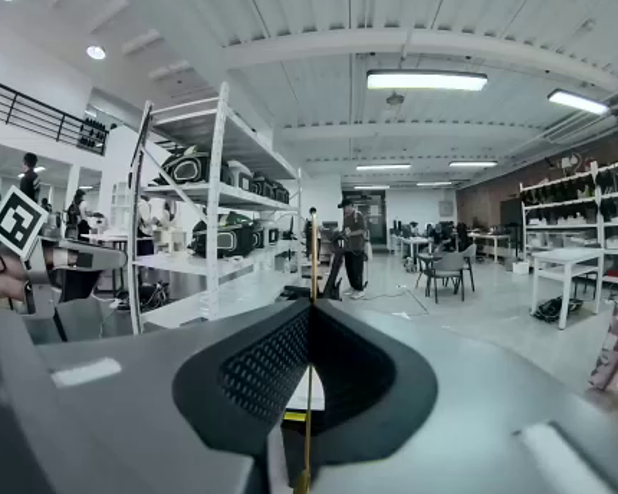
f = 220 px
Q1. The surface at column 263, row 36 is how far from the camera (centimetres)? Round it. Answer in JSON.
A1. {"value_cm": 131}

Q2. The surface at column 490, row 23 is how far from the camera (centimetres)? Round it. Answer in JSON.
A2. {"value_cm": 82}

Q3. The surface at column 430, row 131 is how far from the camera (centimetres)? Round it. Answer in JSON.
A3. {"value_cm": 291}

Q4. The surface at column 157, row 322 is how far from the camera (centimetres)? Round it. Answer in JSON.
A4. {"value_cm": 110}

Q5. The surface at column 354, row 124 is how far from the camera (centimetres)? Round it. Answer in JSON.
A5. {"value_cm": 308}

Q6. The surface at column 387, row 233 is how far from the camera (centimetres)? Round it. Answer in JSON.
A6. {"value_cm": 564}

